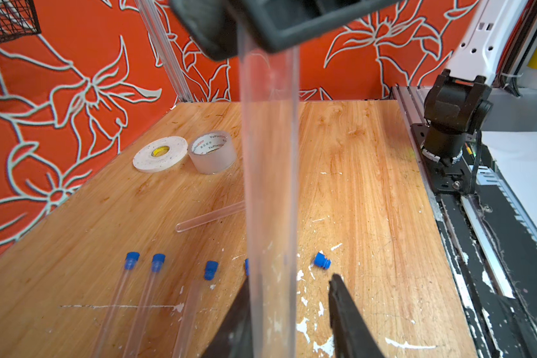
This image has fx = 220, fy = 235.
From the camera's perspective, is 'to the right of the blue stopper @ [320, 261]' a wrong description of where the test tube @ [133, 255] is?
Answer:
yes
Suppose the blue stopper were placed in the white tape roll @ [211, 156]'s spot. Would it appear smaller in the camera image than it does now?
Answer:
yes
In a left-right mirrored copy of the photo, which side of the blue stopper is the white tape roll on, right or left?
Answer:
right
To separate the test tube from the gripper, is it good advice to move the test tube toward the camera image's left?
Answer:
yes
Reading the photo row by row from the top, which of the blue stopper or the white tape roll would you reach first?
Answer:
the white tape roll
Suppose someone insists the white tape roll is not closer to the camera than the blue stopper. Are they right or wrong?
Answer:
right
